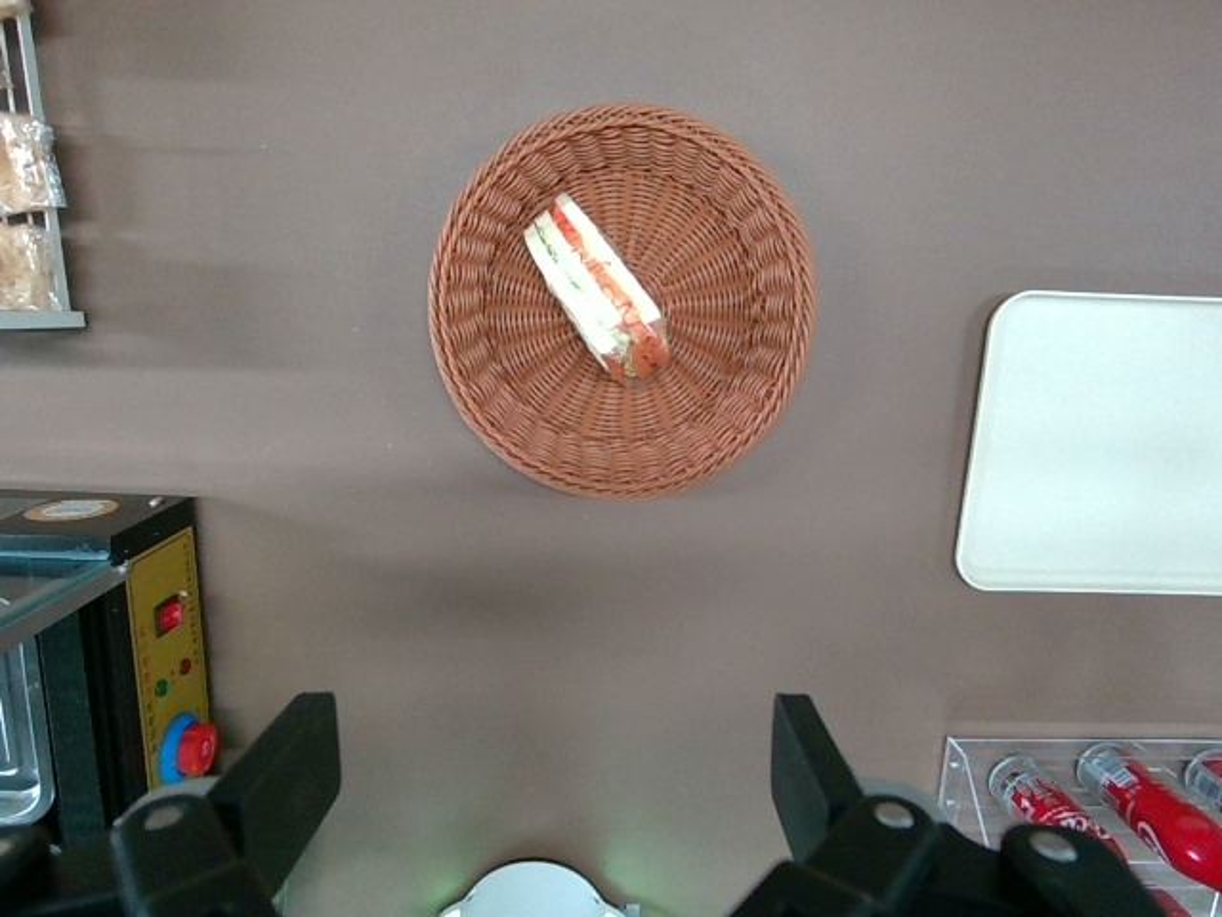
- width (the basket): 11.5 inches.
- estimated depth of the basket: 23.2 inches.
